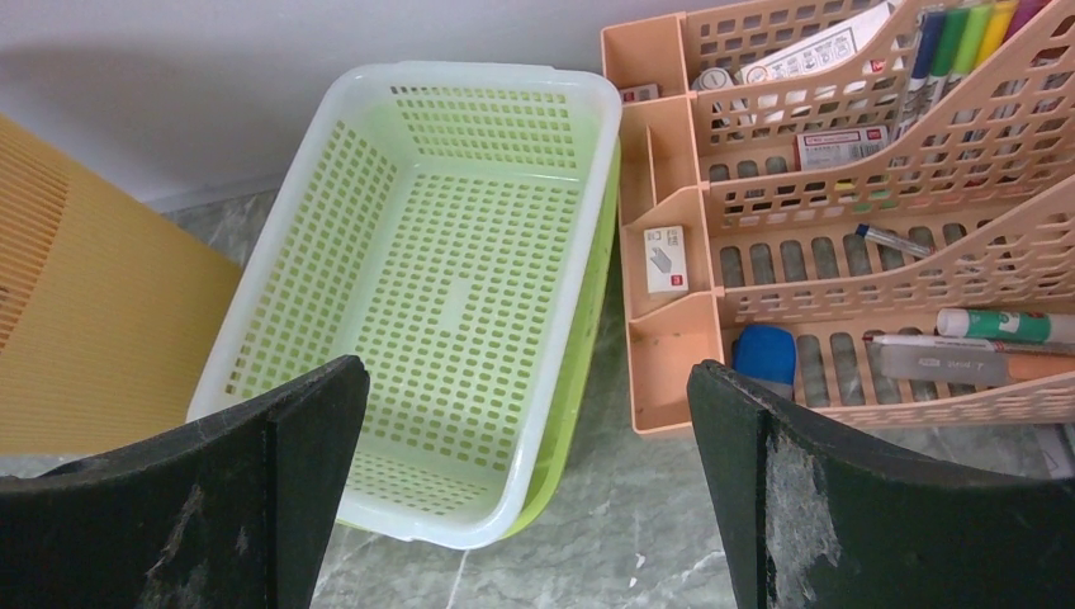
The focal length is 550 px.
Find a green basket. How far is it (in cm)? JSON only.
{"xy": [431, 279], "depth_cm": 50.7}
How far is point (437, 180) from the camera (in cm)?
53.9
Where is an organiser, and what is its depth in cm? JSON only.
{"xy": [862, 216], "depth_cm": 43.0}
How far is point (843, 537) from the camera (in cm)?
7.1
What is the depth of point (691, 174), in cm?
42.2
